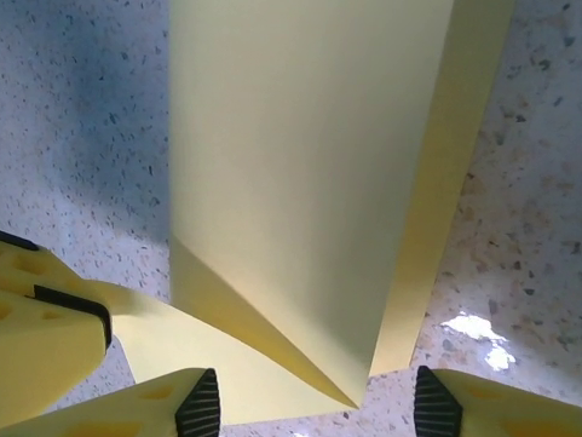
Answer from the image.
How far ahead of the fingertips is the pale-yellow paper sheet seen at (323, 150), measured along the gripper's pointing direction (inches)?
About 1.7 inches.
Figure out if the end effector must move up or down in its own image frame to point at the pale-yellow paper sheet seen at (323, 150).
Up.
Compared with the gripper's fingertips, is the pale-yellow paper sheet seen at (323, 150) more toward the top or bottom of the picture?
Top.
